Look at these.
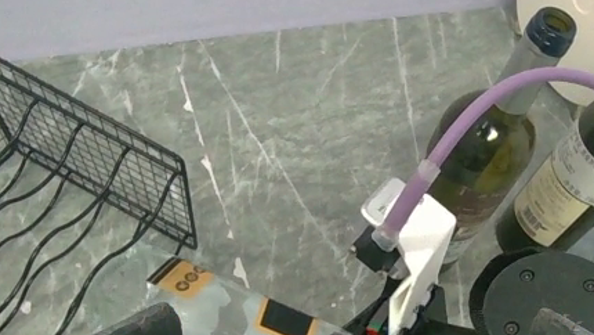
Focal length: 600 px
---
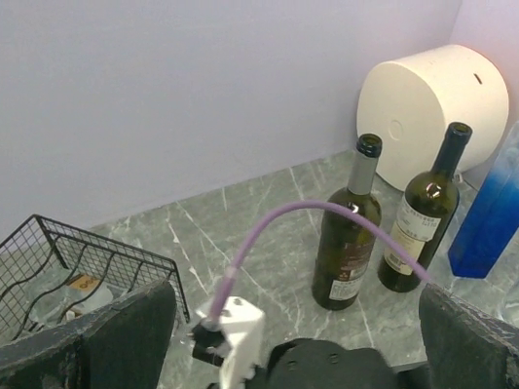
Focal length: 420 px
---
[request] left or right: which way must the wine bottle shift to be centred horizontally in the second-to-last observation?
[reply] Left.
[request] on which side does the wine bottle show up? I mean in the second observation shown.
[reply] Right.
